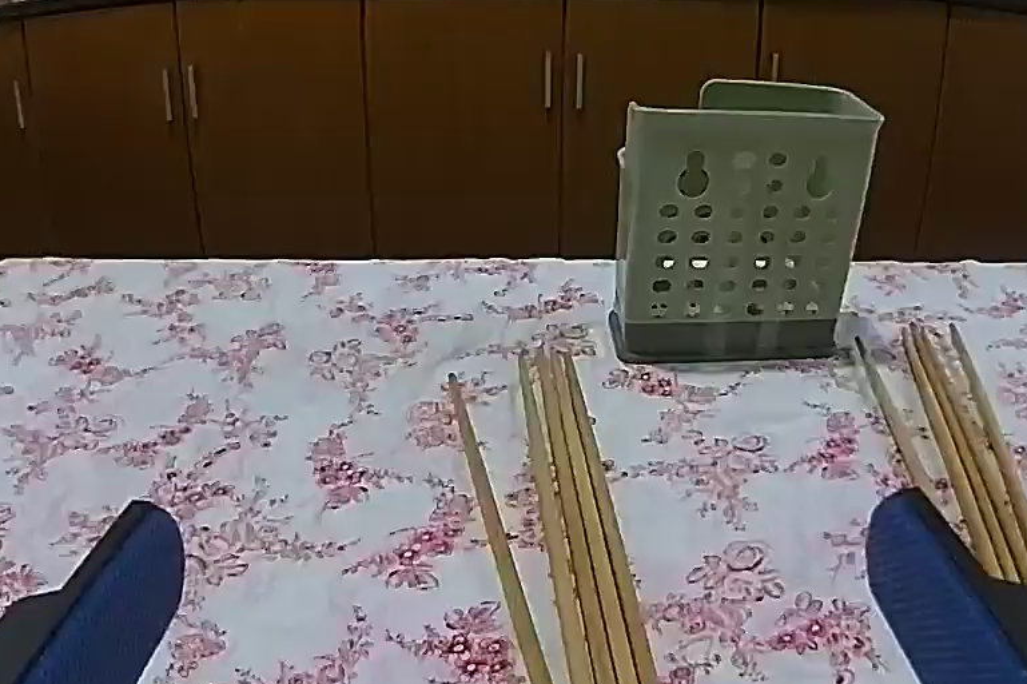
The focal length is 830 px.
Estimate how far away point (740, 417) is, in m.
0.40
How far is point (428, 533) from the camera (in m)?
0.33
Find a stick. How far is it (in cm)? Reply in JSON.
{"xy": [496, 535], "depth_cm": 32.7}
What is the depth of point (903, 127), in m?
1.59
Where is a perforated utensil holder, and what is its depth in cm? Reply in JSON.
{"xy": [740, 198], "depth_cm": 41.1}
